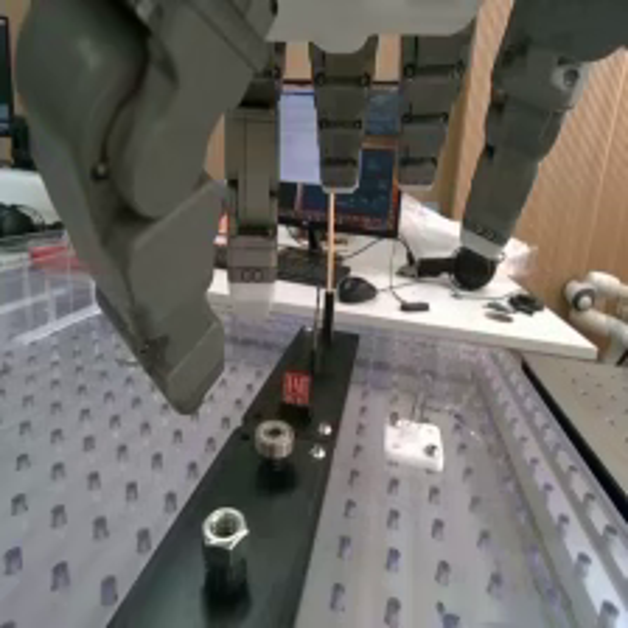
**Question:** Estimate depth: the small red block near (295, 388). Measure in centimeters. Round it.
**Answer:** 28

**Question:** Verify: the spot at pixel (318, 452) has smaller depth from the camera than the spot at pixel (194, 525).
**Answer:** nope

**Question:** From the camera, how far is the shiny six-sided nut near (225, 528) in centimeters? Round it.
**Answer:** 17

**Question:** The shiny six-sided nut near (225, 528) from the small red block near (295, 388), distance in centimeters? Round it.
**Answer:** 12

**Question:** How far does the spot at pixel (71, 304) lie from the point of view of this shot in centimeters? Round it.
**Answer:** 43

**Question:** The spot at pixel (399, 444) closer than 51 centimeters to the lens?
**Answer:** yep

